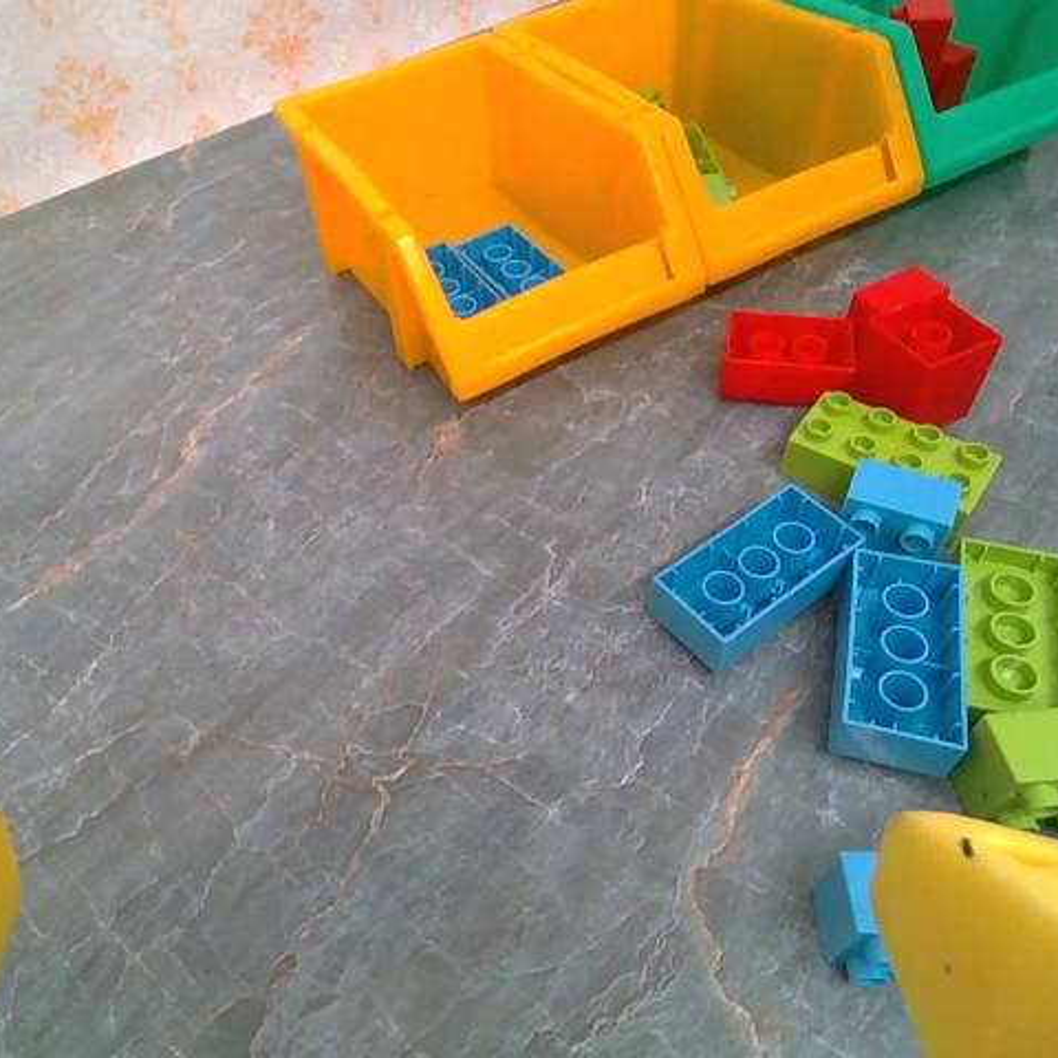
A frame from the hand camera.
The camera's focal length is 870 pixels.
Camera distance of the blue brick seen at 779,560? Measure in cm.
It's roughly 27.7 cm from the lens.

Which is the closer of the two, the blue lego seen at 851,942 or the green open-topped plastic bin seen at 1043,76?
It looks like the blue lego is nearer.

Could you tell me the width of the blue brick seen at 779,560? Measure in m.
I'd say 0.036 m.

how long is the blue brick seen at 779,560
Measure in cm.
Roughly 6.7 cm at its longest.

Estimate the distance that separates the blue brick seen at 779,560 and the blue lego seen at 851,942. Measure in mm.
It's about 115 mm.

